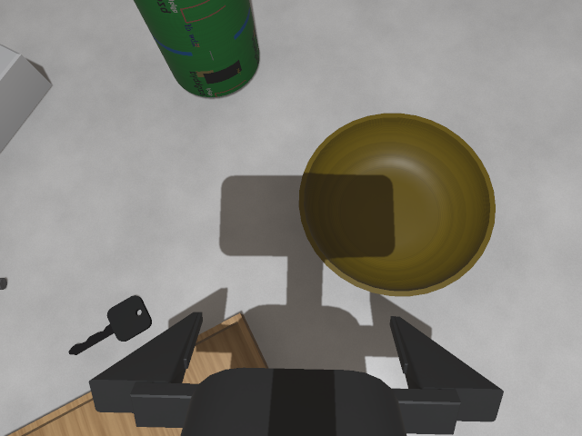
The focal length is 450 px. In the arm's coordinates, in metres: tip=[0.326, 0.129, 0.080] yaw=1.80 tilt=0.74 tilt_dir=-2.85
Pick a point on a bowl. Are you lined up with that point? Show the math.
Bowl: at (396, 204)
Where the gripper would land if it went straight down: (303, 329)
Offset right in the picture ≈ 0.059 m
Offset up in the picture ≈ 0.080 m
Picture right, in the arm's axes = (cos(yaw), sin(yaw)) = (cos(1.80), sin(1.80)) = (-0.227, 0.974)
Picture up, in the arm's axes = (-sin(yaw), cos(yaw)) = (-0.974, -0.227)
Move = offset right * picture right + offset up * picture up = 0.059 * (-0.227, 0.974) + 0.080 * (-0.974, -0.227) = (-0.091, 0.039) m
Goal = tip + move = (0.326, 0.129) + (-0.091, 0.039) = (0.235, 0.168) m
Distance to move = sqrt((-0.091)^2 + 0.039^2) = 0.099 m
Lined up (within 0.02 m)? 0.099 >= 0.02, so no
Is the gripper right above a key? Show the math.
Key: at (120, 323)
Where the gripper would land if it went straight down: (303, 329)
Offset right in the picture ≈ -0.115 m
Offset up in the picture ≈ 0.001 m
Picture right, in the arm's axes = (cos(yaw), sin(yaw)) = (cos(1.80), sin(1.80)) = (-0.227, 0.974)
Picture up, in the arm's axes = (-sin(yaw), cos(yaw)) = (-0.974, -0.227)
Move = offset right * picture right + offset up * picture up = -0.115 * (-0.227, 0.974) + 0.001 * (-0.974, -0.227) = (0.025, -0.112) m
Goal = tip + move = (0.326, 0.129) + (0.025, -0.112) = (0.351, 0.017) m
Distance to move = sqrt(0.025^2 + (-0.112)^2) = 0.115 m
Lined up (within 0.02 m)? 0.115 >= 0.02, so no
